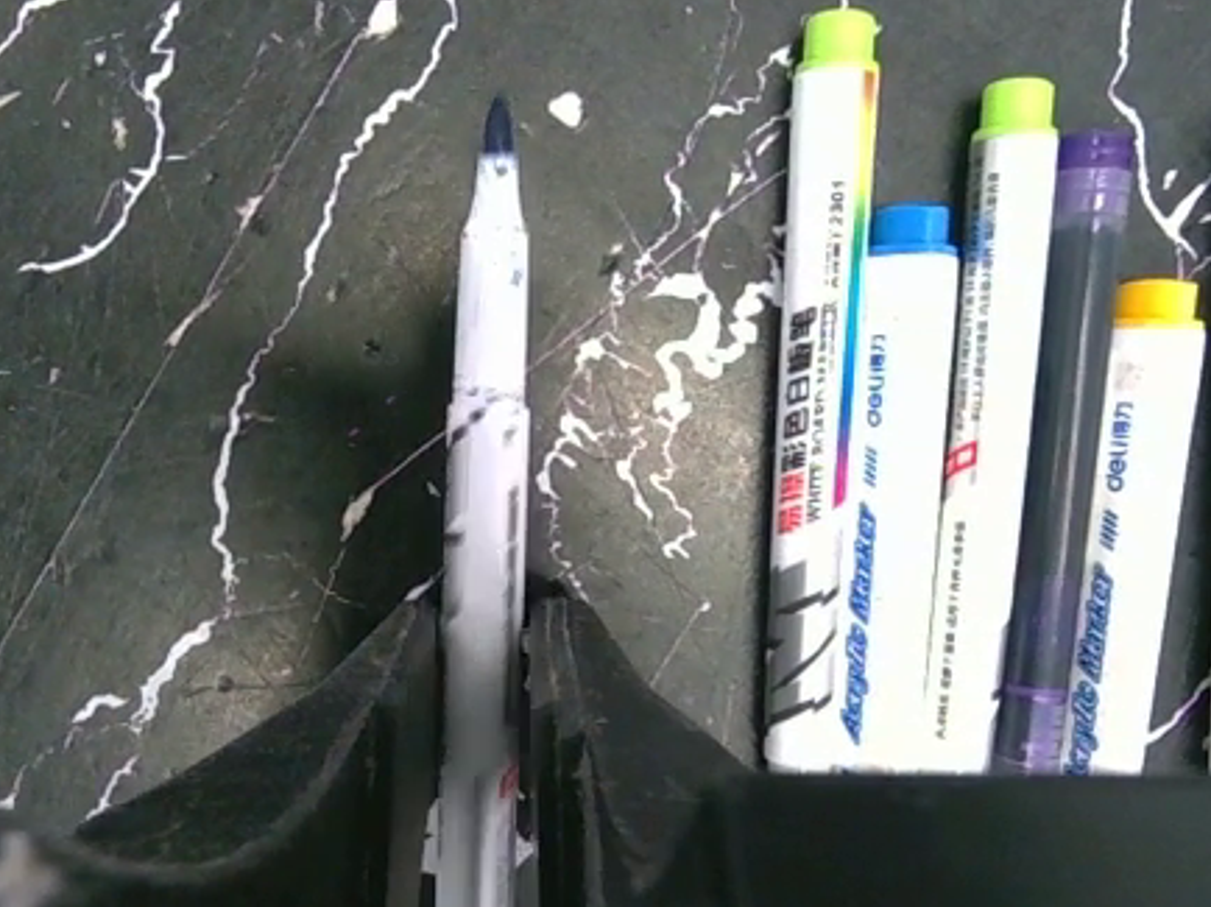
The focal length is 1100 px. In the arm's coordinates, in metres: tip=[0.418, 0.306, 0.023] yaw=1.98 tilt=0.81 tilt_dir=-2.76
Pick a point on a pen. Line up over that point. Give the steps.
Pen: at (489, 417)
Where the gripper would land: (483, 619)
Offset right in the image ≈ 0.001 m
Offset up in the image ≈ 0.028 m
Image right, in the arm's axes = (cos(yaw), sin(yaw)) = (cos(1.98), sin(1.98)) = (-0.398, 0.917)
Image up, in the arm's axes = (-sin(yaw), cos(yaw)) = (-0.917, -0.398)
Move = offset right · image right + offset up · image up = 0.001 · (-0.398, 0.917) + 0.028 · (-0.917, -0.398) = (-0.026, -0.010) m
Target = tip + move = (0.418, 0.306) + (-0.026, -0.010) = (0.392, 0.296) m
Length of the move = √((-0.026)² + (-0.010)²) = 0.028 m
Lined up before moving (within 0.02 m)? 0.028 ≥ 0.02, so no
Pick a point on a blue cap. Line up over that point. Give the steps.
Blue cap: at (911, 227)
Where the gripper would land: (483, 619)
Offset right in the image ≈ 0.055 m
Offset up in the image ≈ 0.052 m
Image right, in the arm's axes = (cos(yaw), sin(yaw)) = (cos(1.98), sin(1.98)) = (-0.398, 0.917)
Image up, in the arm's axes = (-sin(yaw), cos(yaw)) = (-0.917, -0.398)
Move = offset right · image right + offset up · image up = 0.055 · (-0.398, 0.917) + 0.052 · (-0.917, -0.398) = (-0.070, 0.030) m
Target = tip + move = (0.418, 0.306) + (-0.070, 0.030) = (0.348, 0.336) m
Length of the move = √((-0.070)² + 0.030²) = 0.076 m
Lined up before moving (within 0.02 m)? 0.076 ≥ 0.02, so no
